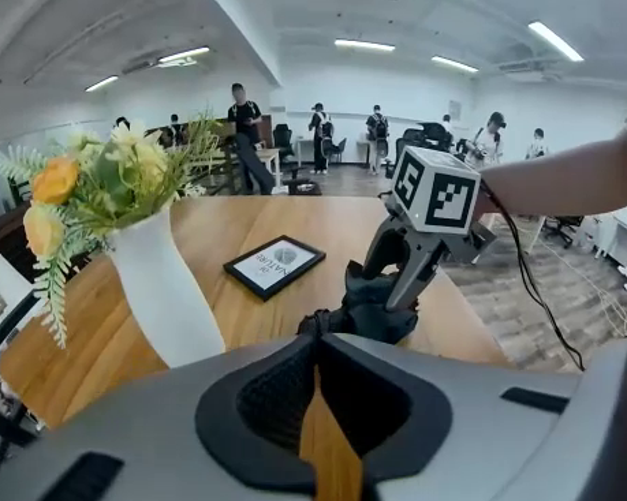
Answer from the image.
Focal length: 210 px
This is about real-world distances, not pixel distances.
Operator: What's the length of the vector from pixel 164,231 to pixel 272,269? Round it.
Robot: 31 centimetres.
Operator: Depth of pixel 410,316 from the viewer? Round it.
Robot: 30 centimetres.
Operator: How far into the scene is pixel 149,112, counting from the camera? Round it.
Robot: 376 centimetres.
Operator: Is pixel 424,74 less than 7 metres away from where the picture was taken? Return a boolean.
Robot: True
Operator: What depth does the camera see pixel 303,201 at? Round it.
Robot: 90 centimetres.
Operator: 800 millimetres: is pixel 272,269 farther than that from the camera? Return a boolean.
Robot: False
